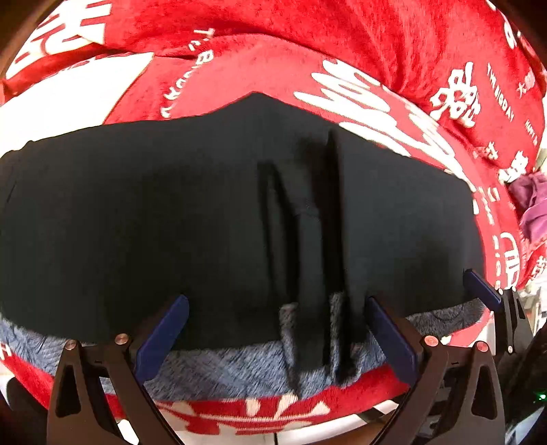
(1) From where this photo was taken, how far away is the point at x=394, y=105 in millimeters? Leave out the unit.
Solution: 286
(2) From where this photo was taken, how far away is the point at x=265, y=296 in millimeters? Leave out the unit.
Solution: 110
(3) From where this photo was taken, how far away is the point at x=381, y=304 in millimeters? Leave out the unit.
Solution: 92
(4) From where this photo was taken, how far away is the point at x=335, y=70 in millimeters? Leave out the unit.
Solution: 267
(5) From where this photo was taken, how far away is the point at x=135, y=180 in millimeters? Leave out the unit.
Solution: 109
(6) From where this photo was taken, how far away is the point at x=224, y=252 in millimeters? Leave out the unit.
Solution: 112
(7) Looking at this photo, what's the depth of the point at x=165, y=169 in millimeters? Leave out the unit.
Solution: 116
